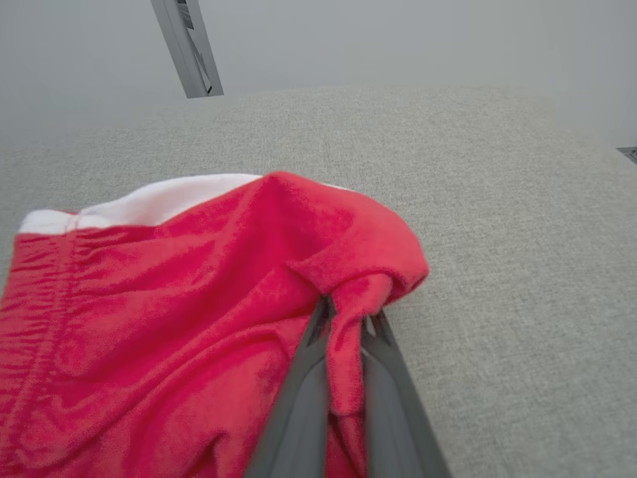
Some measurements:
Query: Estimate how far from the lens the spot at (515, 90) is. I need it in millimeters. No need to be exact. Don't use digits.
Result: three hundred thirty millimetres
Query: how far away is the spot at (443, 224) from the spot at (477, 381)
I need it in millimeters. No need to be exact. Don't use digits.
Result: eighty-eight millimetres
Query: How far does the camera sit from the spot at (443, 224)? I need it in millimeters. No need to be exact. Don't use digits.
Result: one hundred eighty-one millimetres
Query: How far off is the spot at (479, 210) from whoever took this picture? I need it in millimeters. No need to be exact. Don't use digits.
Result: one hundred ninety millimetres
